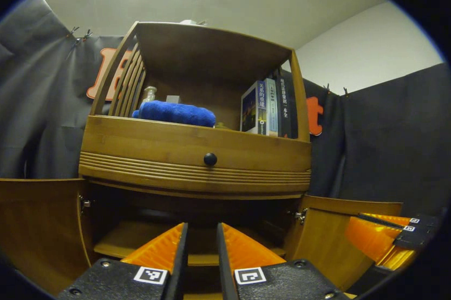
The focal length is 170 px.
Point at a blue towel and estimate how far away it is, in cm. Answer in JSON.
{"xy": [176, 112], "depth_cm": 36.6}
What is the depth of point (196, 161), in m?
0.331
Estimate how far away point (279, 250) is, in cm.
37.8
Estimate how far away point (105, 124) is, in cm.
31.5
